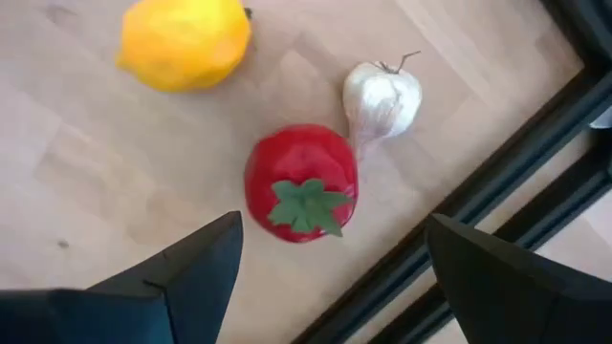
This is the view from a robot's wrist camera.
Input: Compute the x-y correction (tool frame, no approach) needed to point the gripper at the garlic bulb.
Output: right by 2.7 centimeters; up by 3.5 centimeters
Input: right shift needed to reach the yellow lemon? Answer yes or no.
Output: no
